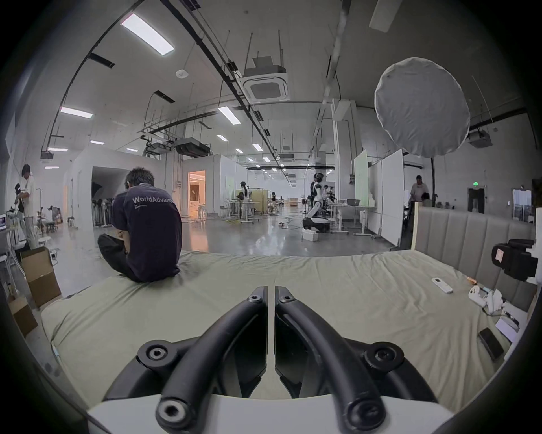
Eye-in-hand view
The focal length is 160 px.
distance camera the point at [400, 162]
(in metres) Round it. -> 2.09 metres.
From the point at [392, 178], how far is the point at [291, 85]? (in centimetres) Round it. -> 472 centimetres.
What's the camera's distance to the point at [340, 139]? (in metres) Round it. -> 5.41 metres.
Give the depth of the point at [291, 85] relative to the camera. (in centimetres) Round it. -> 447 centimetres.
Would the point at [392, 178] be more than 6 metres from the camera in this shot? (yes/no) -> No.
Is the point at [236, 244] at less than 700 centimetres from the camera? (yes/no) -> Yes.
